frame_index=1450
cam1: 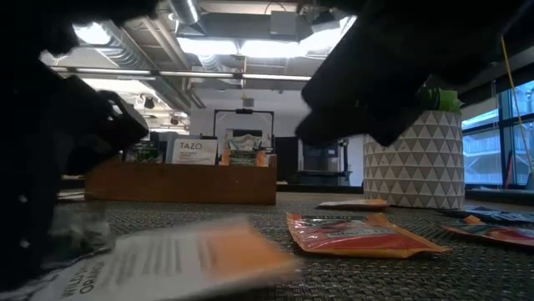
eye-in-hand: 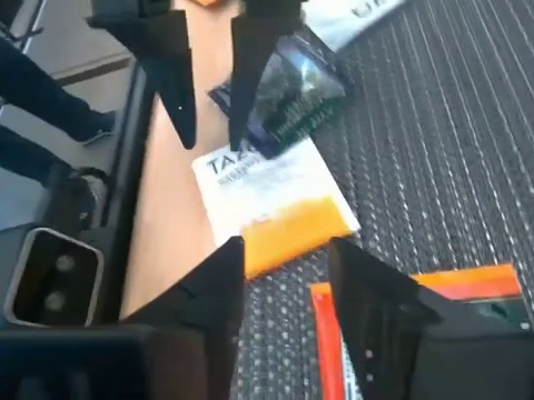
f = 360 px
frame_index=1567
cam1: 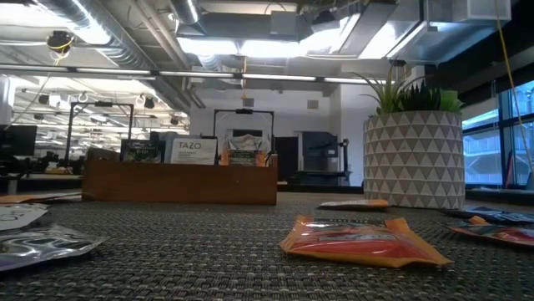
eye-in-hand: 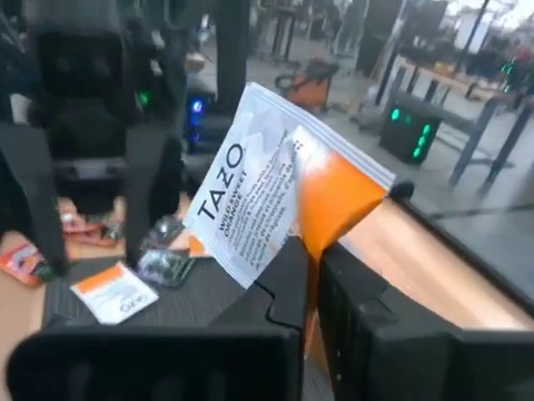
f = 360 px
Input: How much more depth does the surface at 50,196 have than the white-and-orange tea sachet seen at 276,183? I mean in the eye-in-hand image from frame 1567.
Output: 3.9 cm
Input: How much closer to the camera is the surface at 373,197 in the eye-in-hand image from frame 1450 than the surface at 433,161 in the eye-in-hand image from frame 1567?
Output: 344.3 cm
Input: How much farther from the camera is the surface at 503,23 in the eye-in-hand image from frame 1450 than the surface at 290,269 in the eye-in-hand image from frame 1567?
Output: 11.2 cm
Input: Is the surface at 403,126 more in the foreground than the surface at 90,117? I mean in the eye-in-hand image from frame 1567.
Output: no
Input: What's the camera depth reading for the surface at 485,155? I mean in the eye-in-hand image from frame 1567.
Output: 347.7 cm
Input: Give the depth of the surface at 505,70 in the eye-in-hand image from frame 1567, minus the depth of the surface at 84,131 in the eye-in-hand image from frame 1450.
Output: 189.1 cm
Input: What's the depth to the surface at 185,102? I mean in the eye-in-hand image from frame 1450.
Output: 19.1 cm
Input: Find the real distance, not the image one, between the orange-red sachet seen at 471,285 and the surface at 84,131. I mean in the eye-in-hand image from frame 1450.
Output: 153.7 cm
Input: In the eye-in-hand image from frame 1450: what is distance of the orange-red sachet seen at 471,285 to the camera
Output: 14.2 cm
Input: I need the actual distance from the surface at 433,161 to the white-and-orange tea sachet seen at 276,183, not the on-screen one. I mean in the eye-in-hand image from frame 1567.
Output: 389.5 cm
